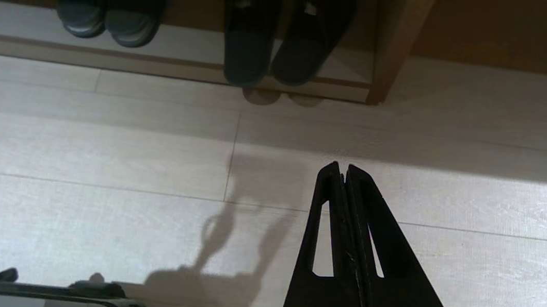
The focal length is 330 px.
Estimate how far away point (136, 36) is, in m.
0.620
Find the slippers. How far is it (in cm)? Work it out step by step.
Position in the image: (283, 48)
Edges: (288, 29), (334, 47)
Span in pixels = √((334 − 288)² + (47 − 29)²) = 49 px
Physical span ≈ 9.9 cm
Depth = focal length × physical span / span in pixels = 330 × 9.9 / 49 = 66.7 cm
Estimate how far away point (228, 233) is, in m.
0.638
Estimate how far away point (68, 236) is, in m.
0.615
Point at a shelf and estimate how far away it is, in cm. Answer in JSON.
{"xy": [316, 87], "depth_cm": 68.2}
